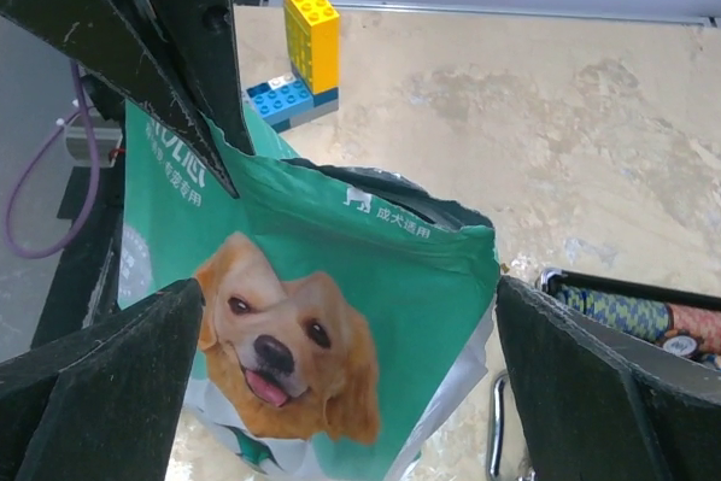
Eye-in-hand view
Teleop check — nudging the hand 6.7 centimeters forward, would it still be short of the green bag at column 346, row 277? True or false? False.
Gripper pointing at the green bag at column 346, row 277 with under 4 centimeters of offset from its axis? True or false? True.
